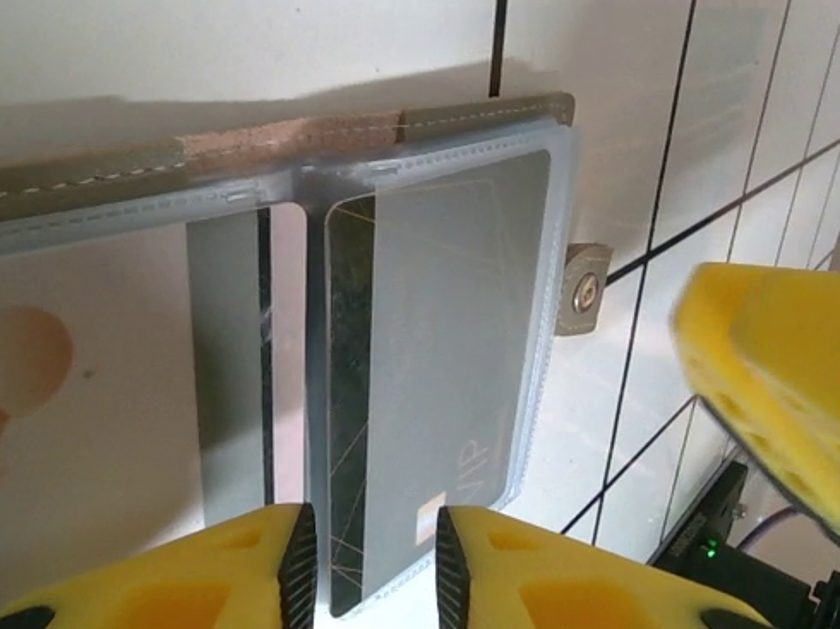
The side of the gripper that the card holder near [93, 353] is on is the left.
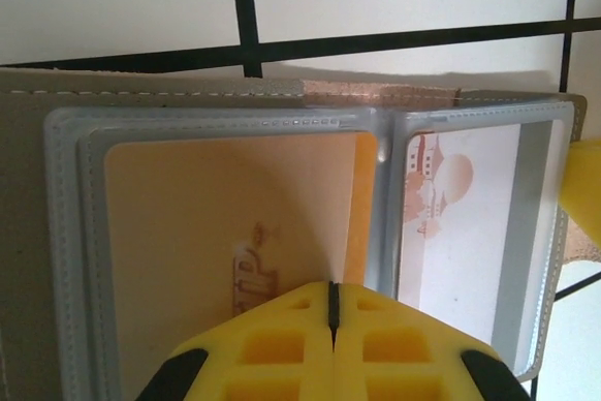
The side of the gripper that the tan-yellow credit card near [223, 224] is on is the left.
